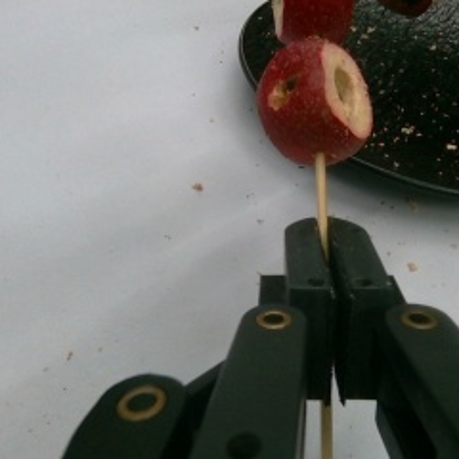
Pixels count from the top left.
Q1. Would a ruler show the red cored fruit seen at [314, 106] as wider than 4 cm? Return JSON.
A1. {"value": false}

